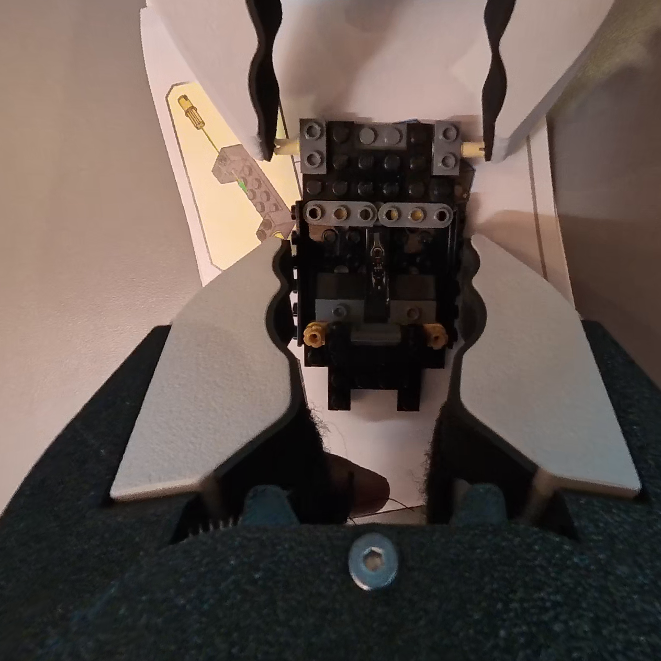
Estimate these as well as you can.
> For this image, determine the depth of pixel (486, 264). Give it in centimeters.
10.4 cm
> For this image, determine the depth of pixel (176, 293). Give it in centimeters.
16.1 cm
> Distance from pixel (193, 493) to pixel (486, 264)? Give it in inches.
3.2 in
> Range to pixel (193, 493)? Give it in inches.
2.7 in
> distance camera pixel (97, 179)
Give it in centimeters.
15.7 cm
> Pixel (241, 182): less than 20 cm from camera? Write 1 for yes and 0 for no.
1
